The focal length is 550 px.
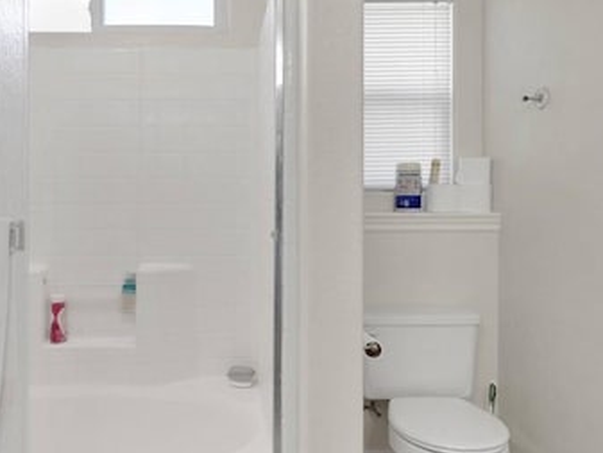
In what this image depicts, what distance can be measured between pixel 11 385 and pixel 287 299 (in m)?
0.79

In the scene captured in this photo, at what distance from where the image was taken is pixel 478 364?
250 centimetres

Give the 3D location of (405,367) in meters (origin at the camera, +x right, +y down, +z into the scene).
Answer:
(0.38, 0.54, 2.22)

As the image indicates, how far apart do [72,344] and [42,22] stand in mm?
1349

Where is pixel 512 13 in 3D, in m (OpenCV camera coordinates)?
(0.83, -0.86, 2.35)

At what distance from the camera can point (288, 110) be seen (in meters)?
1.52

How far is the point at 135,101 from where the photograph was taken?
2.29 m

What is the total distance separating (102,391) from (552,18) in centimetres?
223

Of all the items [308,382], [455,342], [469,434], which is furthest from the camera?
[455,342]

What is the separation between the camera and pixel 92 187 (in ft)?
7.45

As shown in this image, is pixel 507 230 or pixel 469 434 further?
pixel 507 230

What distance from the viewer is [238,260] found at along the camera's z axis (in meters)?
2.15

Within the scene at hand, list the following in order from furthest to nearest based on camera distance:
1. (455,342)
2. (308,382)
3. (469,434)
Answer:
(455,342), (469,434), (308,382)

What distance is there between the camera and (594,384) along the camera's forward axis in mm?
1965

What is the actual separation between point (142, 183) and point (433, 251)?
4.11ft

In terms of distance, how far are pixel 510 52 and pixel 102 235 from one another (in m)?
1.85

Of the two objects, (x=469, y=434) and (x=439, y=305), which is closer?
(x=469, y=434)

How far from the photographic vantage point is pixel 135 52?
7.41 feet

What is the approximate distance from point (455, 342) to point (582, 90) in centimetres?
100

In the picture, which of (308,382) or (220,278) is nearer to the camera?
(308,382)

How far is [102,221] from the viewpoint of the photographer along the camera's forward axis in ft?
7.50

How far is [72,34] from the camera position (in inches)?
86.3

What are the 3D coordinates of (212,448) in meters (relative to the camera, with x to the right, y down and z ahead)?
(-0.33, 0.80, 2.00)
